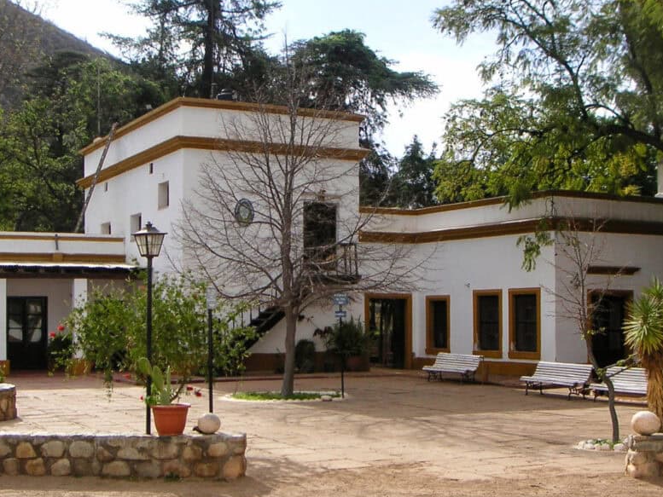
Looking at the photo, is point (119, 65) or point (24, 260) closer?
point (24, 260)

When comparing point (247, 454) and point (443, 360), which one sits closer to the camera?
point (247, 454)

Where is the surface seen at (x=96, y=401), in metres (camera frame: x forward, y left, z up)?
(17.84, 4.46, -2.92)

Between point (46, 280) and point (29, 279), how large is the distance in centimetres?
78

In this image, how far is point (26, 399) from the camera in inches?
719

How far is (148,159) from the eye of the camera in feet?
83.9

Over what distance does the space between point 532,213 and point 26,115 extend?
930 inches

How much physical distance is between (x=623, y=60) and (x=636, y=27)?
1323 mm

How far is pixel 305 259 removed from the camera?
1942 centimetres

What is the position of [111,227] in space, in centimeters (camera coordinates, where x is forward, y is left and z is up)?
(2876, 675, 65)

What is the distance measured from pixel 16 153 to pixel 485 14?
69.8 ft

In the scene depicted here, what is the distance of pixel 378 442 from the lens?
12.7 meters

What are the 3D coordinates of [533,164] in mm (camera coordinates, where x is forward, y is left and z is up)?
(23769, -5115, 2137)

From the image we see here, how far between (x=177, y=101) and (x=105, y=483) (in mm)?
15226

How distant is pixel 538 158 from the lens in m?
23.1

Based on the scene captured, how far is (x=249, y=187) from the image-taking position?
833 inches

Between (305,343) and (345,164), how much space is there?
480 centimetres

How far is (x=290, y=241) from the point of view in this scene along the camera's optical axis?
1817 centimetres

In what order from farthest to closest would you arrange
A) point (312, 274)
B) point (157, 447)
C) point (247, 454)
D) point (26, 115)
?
point (26, 115), point (312, 274), point (247, 454), point (157, 447)

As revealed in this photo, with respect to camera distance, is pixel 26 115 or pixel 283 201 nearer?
pixel 283 201

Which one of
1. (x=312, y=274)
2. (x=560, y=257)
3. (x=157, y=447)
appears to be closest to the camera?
(x=157, y=447)

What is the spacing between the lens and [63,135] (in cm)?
4128

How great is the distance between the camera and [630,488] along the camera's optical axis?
9.56 metres
